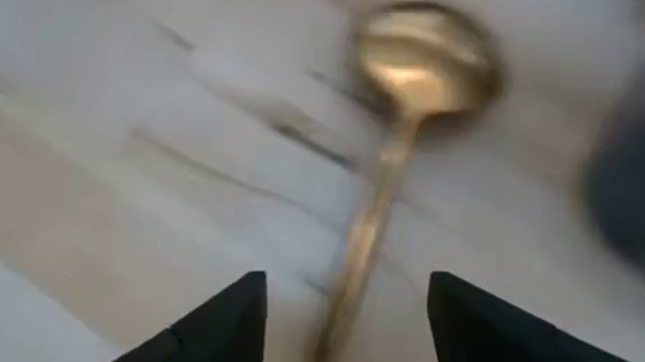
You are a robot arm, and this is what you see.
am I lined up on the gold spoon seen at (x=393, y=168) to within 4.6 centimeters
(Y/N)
Y
